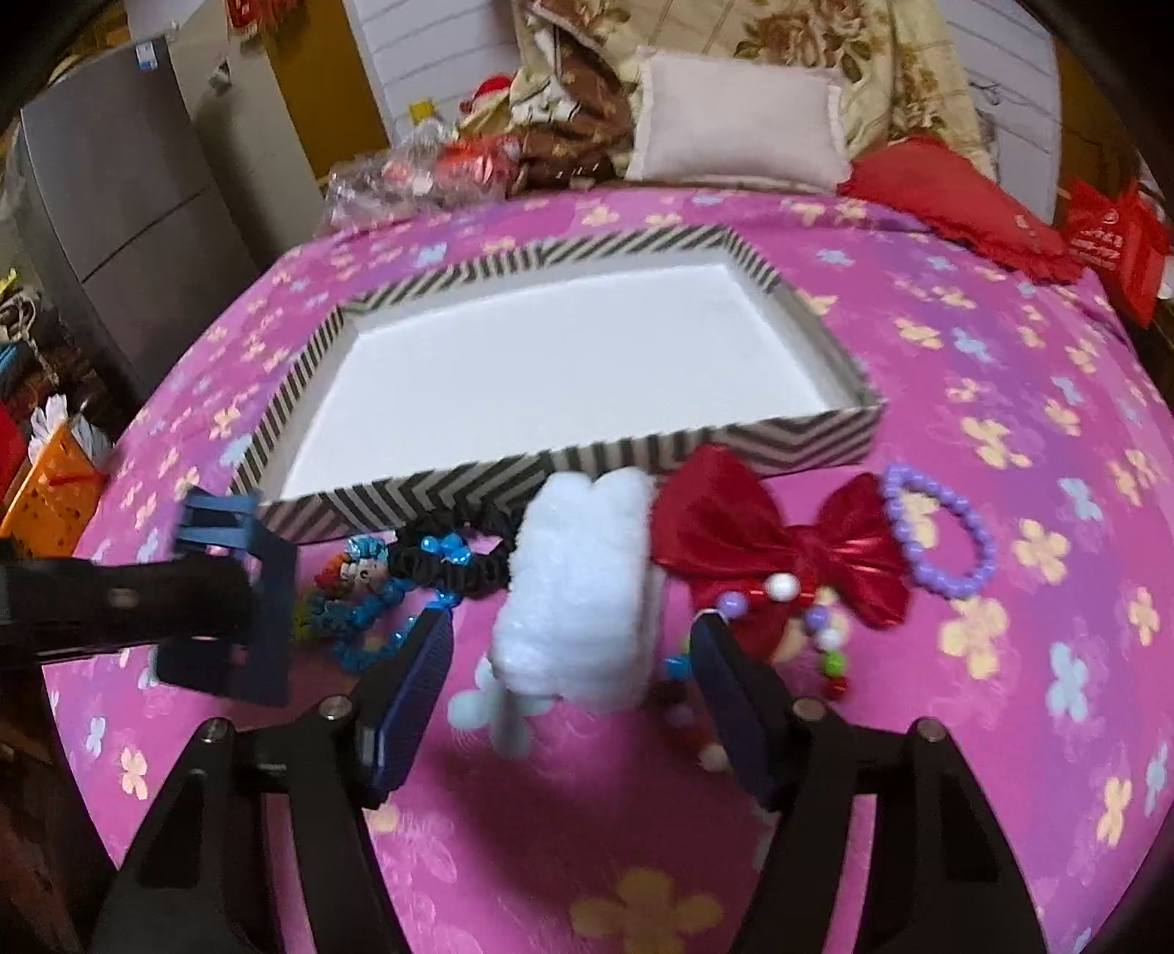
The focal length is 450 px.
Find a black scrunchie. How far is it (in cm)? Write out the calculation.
Position in the image: (486, 574)
Endpoints: (443, 590), (460, 504)
Span in pixels = √((460 - 443)² + (590 - 504)²) = 88 px
Real span ≈ 3.7 cm
Distance = focal length · real span / span in pixels = 450 · 3.7 / 88 = 18.9 cm
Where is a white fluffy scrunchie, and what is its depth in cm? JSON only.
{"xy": [577, 621], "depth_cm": 12.2}
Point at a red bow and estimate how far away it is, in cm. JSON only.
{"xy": [719, 531], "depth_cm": 14.5}
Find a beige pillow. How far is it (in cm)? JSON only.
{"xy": [682, 133], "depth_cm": 57.1}
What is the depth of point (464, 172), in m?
0.667
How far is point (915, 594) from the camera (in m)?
0.137
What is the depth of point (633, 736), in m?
0.134
